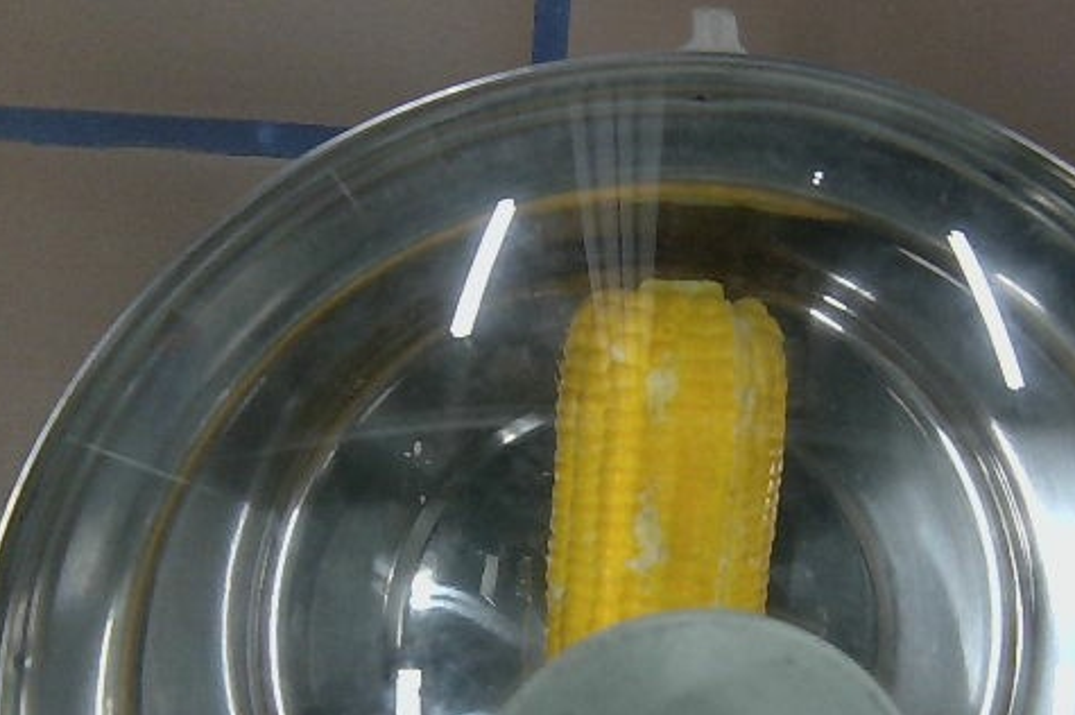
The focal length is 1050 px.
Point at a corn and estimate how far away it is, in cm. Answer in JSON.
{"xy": [673, 374], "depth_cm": 21.7}
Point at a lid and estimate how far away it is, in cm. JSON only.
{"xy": [265, 612], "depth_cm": 23.8}
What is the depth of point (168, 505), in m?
0.19
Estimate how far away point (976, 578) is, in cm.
26.2
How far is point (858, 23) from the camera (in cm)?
30.4
